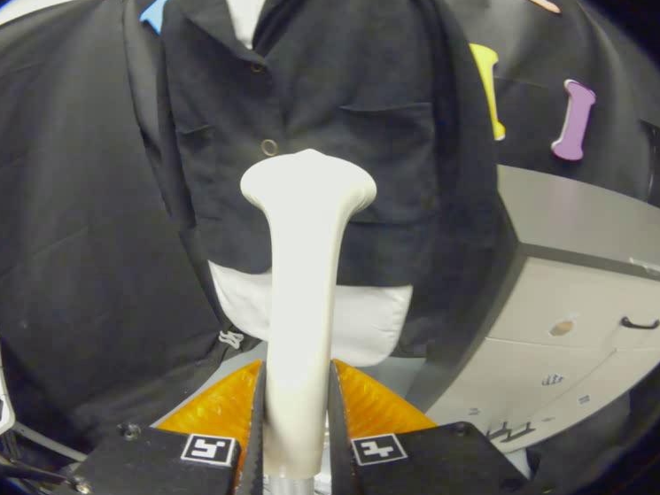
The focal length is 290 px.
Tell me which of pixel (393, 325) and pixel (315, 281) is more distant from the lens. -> Pixel (393, 325)
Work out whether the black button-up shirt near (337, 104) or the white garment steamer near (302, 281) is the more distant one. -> The black button-up shirt
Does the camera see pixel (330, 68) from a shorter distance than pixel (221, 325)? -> Yes
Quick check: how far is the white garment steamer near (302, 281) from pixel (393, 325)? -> Approx. 28.1 cm
